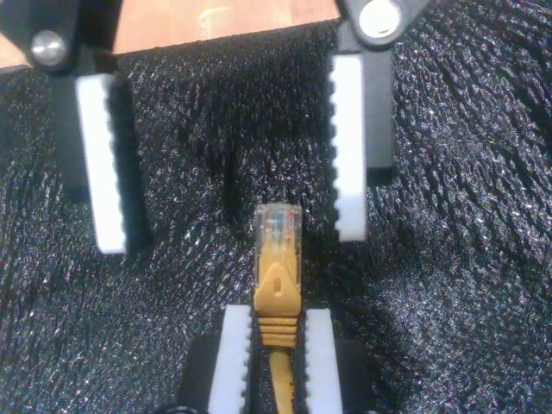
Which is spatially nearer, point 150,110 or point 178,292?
point 178,292

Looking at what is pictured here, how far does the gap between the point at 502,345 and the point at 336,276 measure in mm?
121

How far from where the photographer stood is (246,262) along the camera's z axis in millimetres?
401

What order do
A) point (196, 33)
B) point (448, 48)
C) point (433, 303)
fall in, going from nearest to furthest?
1. point (433, 303)
2. point (448, 48)
3. point (196, 33)

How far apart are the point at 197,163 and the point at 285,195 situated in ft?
0.26

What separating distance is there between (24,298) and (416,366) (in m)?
0.31

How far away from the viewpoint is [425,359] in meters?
0.37

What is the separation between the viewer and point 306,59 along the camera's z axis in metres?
0.43

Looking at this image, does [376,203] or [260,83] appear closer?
[376,203]

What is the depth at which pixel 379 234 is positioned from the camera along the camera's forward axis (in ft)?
1.29

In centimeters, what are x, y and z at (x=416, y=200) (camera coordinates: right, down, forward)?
(10.0, -0.3, 39.4)

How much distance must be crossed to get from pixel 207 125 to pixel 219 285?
130 mm

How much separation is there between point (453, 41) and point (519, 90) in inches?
2.50

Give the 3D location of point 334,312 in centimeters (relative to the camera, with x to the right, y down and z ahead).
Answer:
(3.8, 7.9, 38.3)

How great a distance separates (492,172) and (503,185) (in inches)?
0.48

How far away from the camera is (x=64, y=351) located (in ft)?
1.34

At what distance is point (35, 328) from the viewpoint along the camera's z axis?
415 millimetres

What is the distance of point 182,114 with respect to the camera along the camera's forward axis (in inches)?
17.15

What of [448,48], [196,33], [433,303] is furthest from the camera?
[196,33]

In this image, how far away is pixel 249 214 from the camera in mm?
409

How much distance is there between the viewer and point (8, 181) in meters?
0.45

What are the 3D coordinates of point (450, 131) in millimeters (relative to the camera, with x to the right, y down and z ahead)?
(128, -56, 401)

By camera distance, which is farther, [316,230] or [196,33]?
[196,33]
